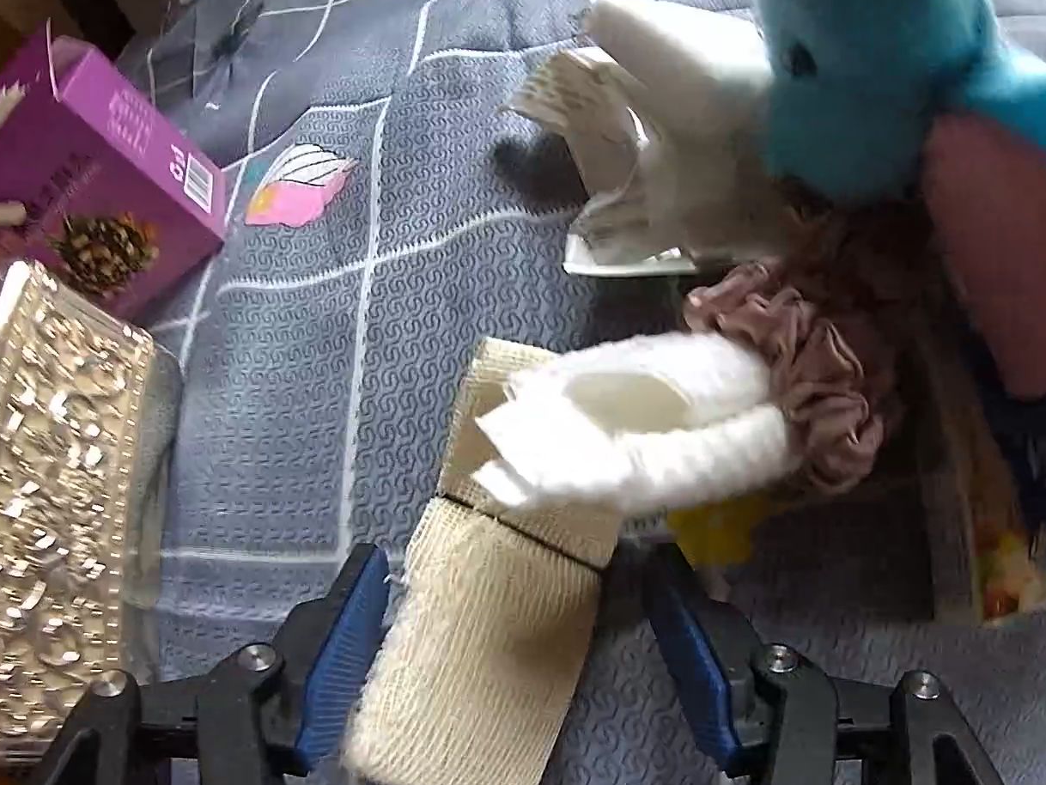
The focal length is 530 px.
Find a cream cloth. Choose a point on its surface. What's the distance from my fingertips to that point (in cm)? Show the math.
Where the fingertips would meet: at (516, 560), depth ~ 12.9 cm
Cream cloth: at (465, 700), depth ~ 9.5 cm
Ahead = object depth - fingertip depth = 9.5 - 12.9 = -3.4 cm
Right of the fingertips ~ -1.0 cm
Down from the fingertips ~ 2.1 cm
Total distance = sqrt(ahead**2 + right**2 + down**2) = sqrt((-3.4)**2 + (-1.0)**2 + 2.1**2) = 4.1 cm
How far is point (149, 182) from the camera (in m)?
0.17
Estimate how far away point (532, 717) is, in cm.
10.0
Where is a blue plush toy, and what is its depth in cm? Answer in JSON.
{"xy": [857, 33], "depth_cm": 6.1}
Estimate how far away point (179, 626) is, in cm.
15.3
